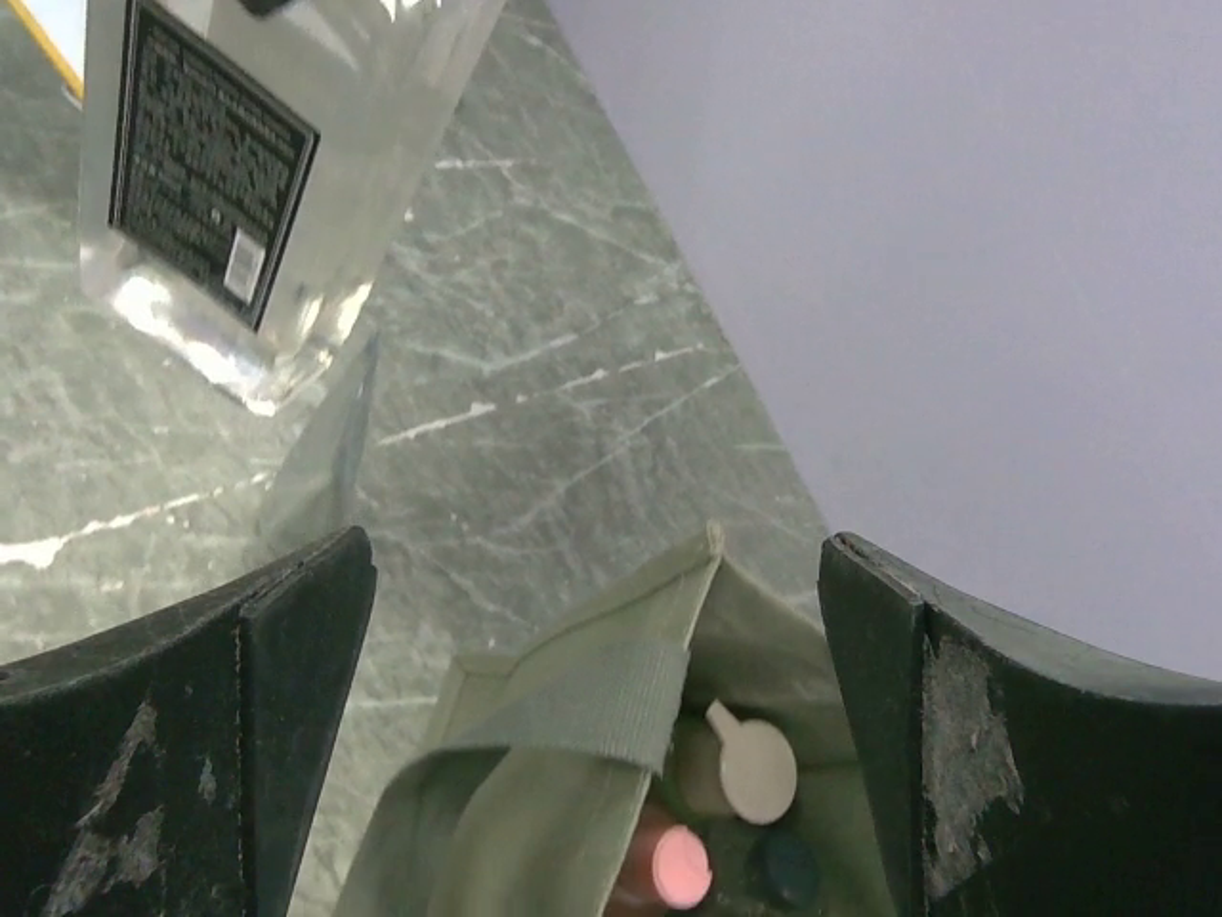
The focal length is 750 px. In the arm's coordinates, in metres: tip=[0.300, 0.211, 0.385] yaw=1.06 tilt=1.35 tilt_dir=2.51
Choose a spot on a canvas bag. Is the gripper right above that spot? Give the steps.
Canvas bag: pixel (510, 820)
Where the gripper would land: (313, 713)
Offset right in the image ≈ 0.052 m
Offset up in the image ≈ -0.054 m
Image right, in the arm's axes = (cos(yaw), sin(yaw)) = (cos(1.06), sin(1.06)) = (0.489, 0.872)
Image up, in the arm's axes = (-sin(yaw), cos(yaw)) = (-0.872, 0.489)
Move = offset right × image right + offset up × image up = 0.052 × (0.489, 0.872) + (-0.054) × (-0.872, 0.489) = (0.073, 0.019) m
Goal = tip + move = (0.300, 0.211) + (0.073, 0.019) = (0.373, 0.230) m
Distance to move = √(0.073² + 0.019²) = 0.075 m
Lined up (within 0.02 m)? 0.075 ≥ 0.02, so no
